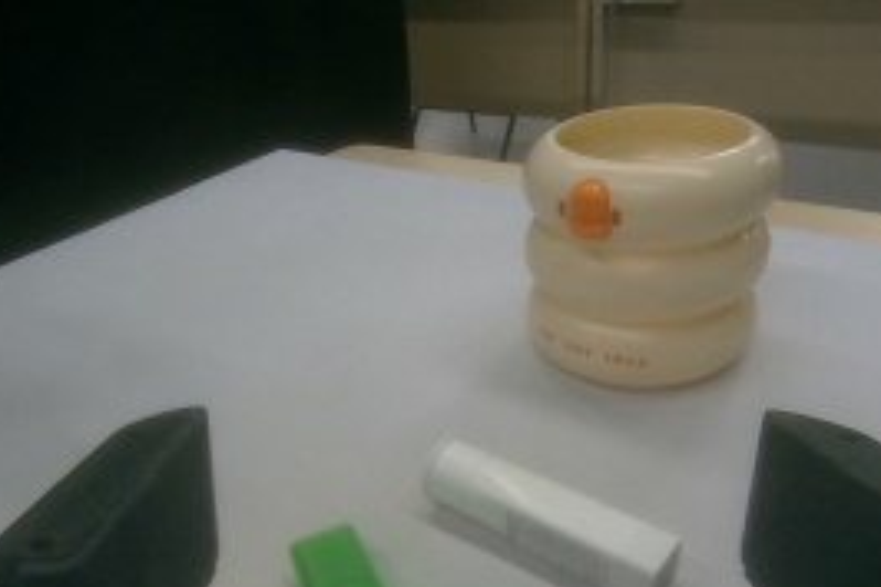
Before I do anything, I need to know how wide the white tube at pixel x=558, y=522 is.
2.4 centimetres.
